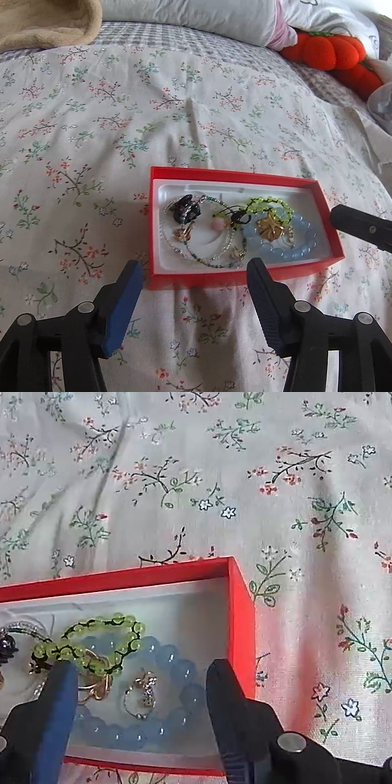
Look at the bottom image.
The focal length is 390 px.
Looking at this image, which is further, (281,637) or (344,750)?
(281,637)

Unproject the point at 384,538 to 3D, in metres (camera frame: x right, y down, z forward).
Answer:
(0.112, -0.028, 0.206)

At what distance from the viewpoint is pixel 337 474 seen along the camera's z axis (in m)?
0.233

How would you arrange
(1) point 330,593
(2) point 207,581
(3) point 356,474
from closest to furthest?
(2) point 207,581 → (1) point 330,593 → (3) point 356,474

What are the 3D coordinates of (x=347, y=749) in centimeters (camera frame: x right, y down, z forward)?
(7.5, 7.7, 16.4)

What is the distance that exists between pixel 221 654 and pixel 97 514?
0.553 ft

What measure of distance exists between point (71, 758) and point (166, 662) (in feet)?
0.200

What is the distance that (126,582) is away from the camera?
19.1 centimetres

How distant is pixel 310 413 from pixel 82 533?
0.211 metres

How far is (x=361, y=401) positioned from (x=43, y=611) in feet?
0.969

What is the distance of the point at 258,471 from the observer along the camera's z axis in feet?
0.841

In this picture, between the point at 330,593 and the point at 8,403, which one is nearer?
the point at 330,593

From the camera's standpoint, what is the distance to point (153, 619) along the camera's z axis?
7.32 inches

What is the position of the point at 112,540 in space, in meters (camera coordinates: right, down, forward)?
(-0.059, -0.033, 0.268)

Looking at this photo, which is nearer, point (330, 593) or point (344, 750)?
point (344, 750)

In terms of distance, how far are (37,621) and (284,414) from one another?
9.99 inches

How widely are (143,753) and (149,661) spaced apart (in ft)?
0.144

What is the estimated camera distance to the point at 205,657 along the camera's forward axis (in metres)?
0.167

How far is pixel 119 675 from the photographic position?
0.171 m

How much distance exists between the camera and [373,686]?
0.571ft

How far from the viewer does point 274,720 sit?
9.0 centimetres

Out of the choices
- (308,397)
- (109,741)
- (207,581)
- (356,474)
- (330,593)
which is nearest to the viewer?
(109,741)

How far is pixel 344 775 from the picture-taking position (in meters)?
0.075
